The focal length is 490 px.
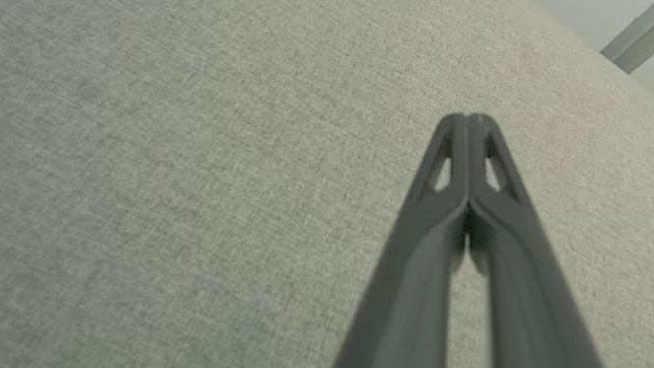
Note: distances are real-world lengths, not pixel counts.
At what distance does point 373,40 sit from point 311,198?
10.3 cm

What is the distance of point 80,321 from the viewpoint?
15.3 cm

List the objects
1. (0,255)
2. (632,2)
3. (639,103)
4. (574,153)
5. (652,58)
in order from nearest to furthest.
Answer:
(0,255) < (574,153) < (639,103) < (632,2) < (652,58)

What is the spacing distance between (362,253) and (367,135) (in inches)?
2.12

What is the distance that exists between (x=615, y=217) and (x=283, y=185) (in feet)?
0.631

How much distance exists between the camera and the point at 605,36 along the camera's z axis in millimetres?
662

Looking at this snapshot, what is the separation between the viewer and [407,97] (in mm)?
237

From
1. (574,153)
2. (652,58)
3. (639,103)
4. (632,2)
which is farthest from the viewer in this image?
(652,58)

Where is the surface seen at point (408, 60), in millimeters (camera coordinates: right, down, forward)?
(43, -66, 252)

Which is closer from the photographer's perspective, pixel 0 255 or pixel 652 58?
pixel 0 255

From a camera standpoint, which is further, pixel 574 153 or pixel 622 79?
pixel 622 79

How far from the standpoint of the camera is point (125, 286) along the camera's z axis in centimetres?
15.9

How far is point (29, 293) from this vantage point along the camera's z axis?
0.496ft

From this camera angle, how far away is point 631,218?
260mm

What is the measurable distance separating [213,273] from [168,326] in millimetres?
19

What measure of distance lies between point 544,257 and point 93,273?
0.132m

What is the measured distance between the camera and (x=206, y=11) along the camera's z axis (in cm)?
21.5

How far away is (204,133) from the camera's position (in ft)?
0.616

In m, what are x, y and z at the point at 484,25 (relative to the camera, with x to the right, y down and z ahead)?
(0.107, -0.109, 0.310)

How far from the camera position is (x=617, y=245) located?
243mm

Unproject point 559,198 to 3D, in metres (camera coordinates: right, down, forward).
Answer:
(0.123, 0.010, 0.243)

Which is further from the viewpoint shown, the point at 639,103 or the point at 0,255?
the point at 639,103

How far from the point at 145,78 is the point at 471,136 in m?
0.139
